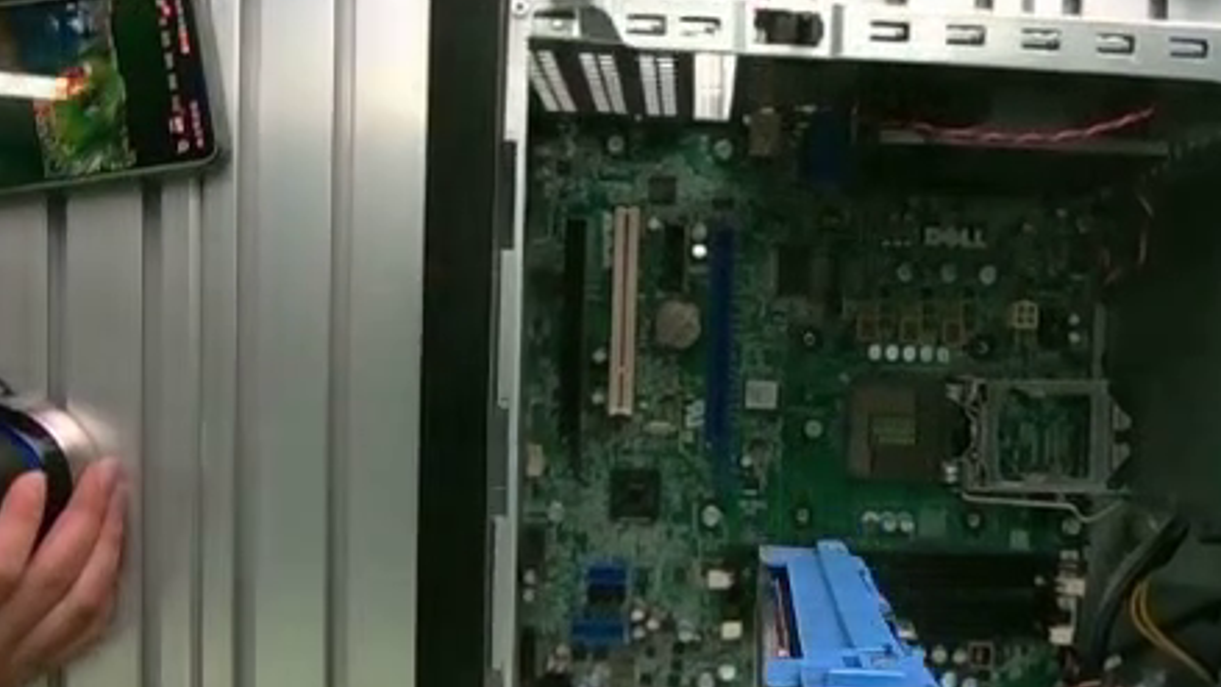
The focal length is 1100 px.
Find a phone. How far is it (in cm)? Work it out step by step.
Location: (54, 93)
Edges: (29, 0), (53, 187)
Size in pixels = sqrt((53 - 29)**2 + (187 - 0)**2) = 189 px
Real size ~ 7.9 cm
Depth = focal length * real size / size in pixels = 1100 * 7.9 / 189 = 46.0 cm
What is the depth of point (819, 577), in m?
0.230
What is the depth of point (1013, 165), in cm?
37.1
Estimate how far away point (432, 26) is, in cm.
30.4
